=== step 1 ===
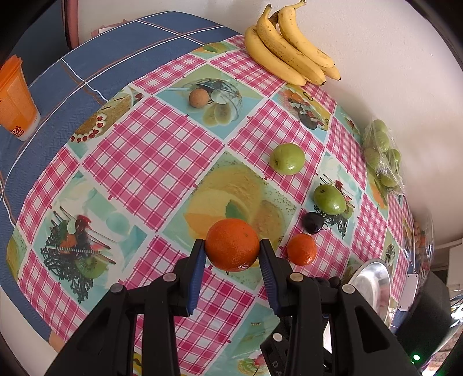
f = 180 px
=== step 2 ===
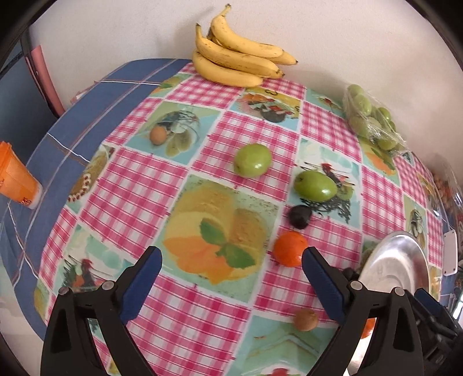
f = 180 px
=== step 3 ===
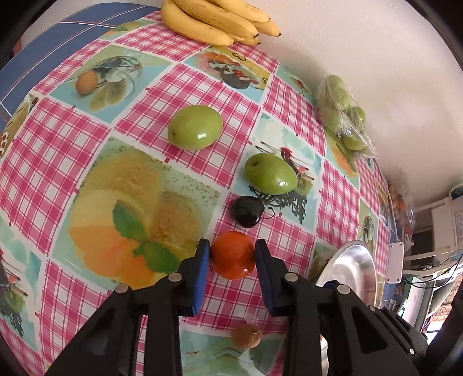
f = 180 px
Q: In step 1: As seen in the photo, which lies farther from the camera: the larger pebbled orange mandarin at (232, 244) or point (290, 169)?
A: point (290, 169)
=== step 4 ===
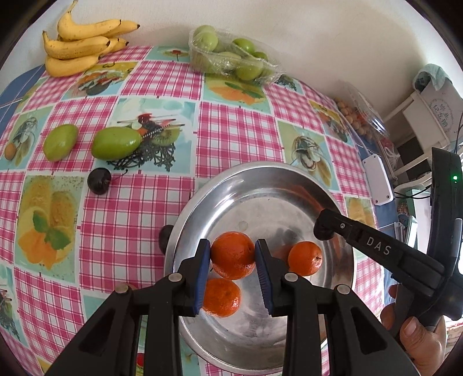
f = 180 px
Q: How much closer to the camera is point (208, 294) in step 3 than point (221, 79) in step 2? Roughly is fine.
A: 160 mm
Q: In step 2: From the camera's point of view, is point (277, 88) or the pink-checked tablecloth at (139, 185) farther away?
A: point (277, 88)
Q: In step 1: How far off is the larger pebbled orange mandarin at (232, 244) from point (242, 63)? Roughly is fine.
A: 325 mm
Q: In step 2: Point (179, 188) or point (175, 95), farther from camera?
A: point (175, 95)
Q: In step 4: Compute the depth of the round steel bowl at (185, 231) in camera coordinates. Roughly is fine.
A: 140 mm
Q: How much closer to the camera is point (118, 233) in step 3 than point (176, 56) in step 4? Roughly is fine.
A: 147 mm
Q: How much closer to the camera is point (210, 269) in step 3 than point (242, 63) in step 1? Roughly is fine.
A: 125 mm
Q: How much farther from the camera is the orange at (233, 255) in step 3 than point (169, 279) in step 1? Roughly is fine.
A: 41 mm
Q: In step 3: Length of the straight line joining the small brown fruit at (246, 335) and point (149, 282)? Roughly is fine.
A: 89 mm
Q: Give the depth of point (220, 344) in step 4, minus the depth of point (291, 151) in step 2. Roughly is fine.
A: -113 mm
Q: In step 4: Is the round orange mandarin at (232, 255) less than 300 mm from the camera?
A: yes
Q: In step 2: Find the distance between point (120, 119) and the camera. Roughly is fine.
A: 255 mm
